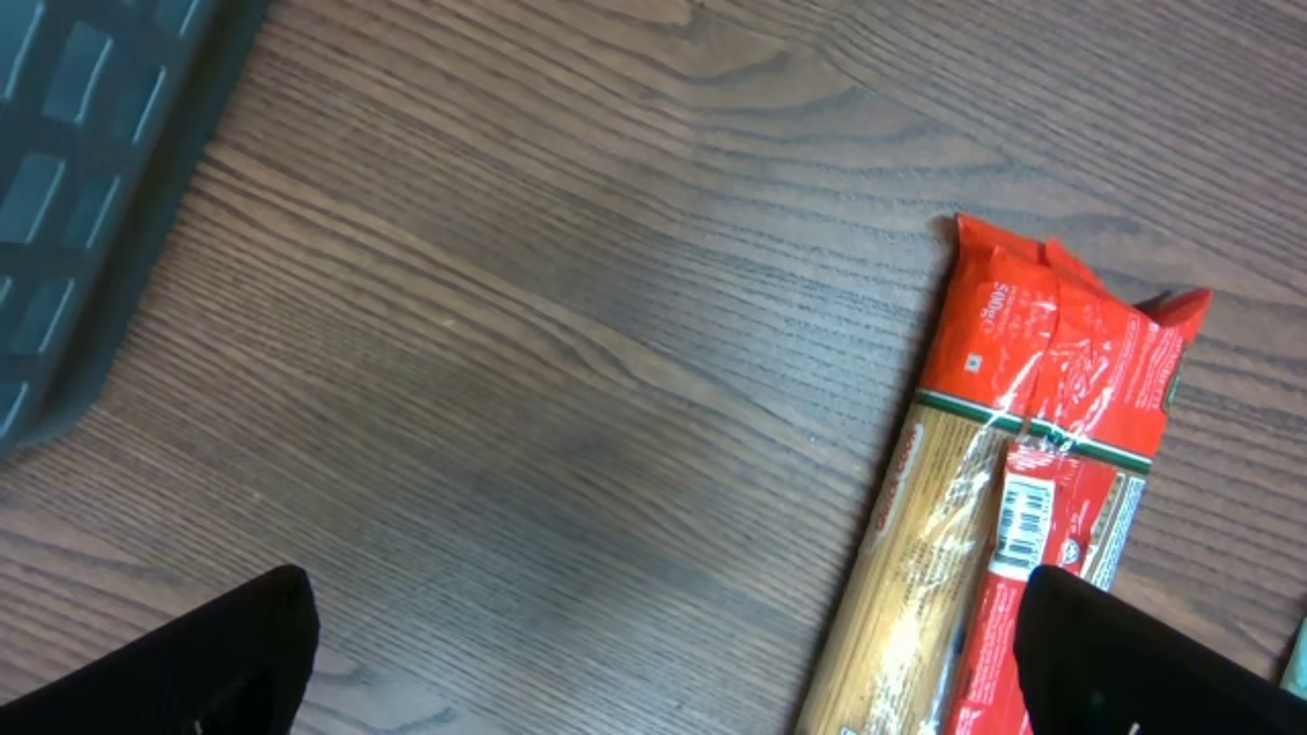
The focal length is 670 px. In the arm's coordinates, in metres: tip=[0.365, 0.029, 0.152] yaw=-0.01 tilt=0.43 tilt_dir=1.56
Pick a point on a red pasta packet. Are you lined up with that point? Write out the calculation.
Red pasta packet: at (1091, 397)
Where the gripper would land: (654, 448)
Gap right in the image ≈ 0.143 m
Gap up in the image ≈ 0.023 m
Image right, in the arm's axes = (cos(yaw), sin(yaw)) = (cos(-0.01), sin(-0.01)) = (1.000, -0.010)
Image up, in the arm's axes = (-sin(yaw), cos(yaw)) = (0.010, 1.000)
Move = gap right * image right + gap up * image up = 0.143 * (1.000, -0.010) + 0.023 * (0.010, 1.000) = (0.143, 0.022) m
Target = tip + move = (0.365, 0.029) + (0.143, 0.022) = (0.508, 0.051) m
Length of the move = sqrt(0.143^2 + 0.022^2) = 0.145 m
Lined up (within 0.02 m)? 0.145 >= 0.02, so no
